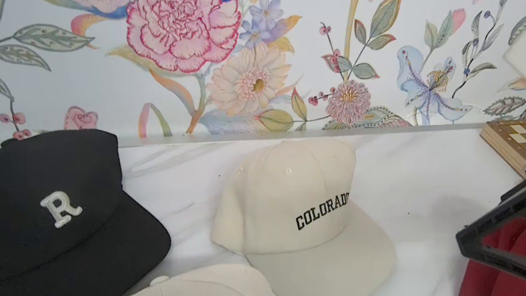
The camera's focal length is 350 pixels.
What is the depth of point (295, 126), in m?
0.648
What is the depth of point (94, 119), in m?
0.540
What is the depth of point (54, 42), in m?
0.465
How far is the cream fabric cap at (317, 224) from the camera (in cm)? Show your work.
Real size ≈ 20.7 cm
Edge pixels: (244, 162), (384, 280)
Apparent size = √((384 - 244)² + (280 - 162)²) = 183 px
Depth = focal length · real size / apparent size = 350 · 20.7 / 183 = 39.6 cm
